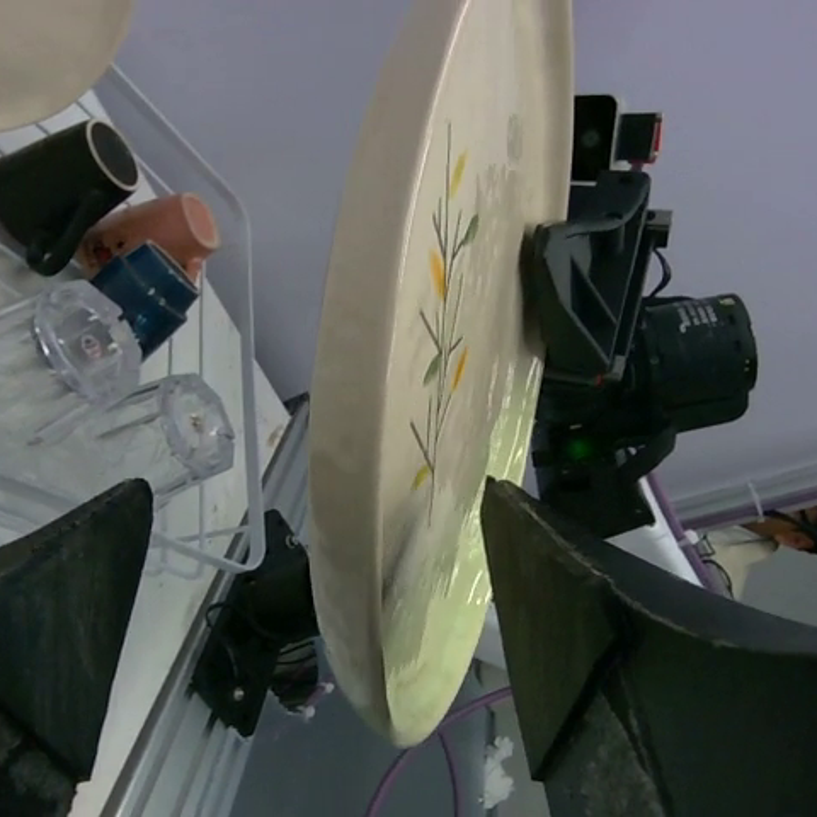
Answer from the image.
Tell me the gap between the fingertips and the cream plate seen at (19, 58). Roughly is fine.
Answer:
Measured at the fingertips, my distance to the cream plate seen at (19, 58) is 15 in.
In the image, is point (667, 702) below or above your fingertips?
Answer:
Point (667, 702) appears below the fingertips in the image.
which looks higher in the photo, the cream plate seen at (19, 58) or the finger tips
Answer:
The cream plate seen at (19, 58) is higher in the photo.
